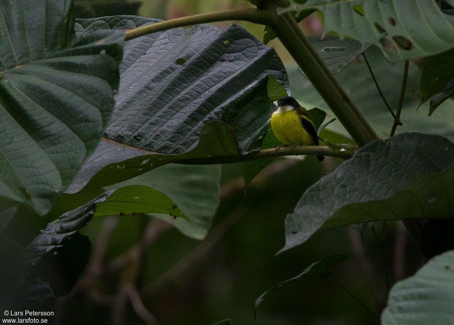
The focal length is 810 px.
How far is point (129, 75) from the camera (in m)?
0.97
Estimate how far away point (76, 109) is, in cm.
76.5
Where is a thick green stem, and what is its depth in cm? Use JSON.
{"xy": [269, 155], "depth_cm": 86.1}
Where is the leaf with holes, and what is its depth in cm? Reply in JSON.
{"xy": [182, 94], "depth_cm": 91.8}
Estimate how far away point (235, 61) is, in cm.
92.5
